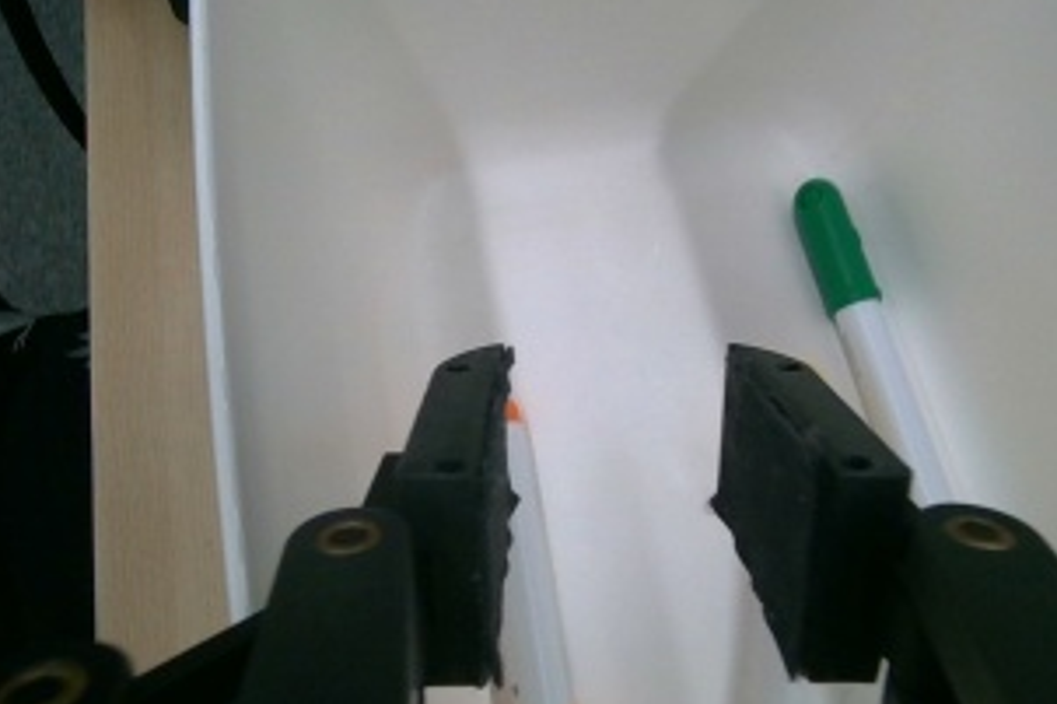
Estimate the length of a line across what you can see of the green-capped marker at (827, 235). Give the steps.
Actual span ≈ 4.2 cm
Opposite edges: (808, 184), (853, 302)
Apparent span = √((853 - 808)² + (302 - 184)²) = 126 px
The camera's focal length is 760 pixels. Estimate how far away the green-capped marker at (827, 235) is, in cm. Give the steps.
Depth = focal length × actual span / apparent span = 760 × 4.2 / 126 = 25.3 cm
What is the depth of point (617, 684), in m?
0.21
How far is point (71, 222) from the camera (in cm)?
92.6
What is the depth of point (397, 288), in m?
0.23
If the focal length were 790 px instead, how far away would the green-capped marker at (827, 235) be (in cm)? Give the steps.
Depth = focal length × actual span / apparent span = 790 × 4.2 / 126 = 26.3 cm
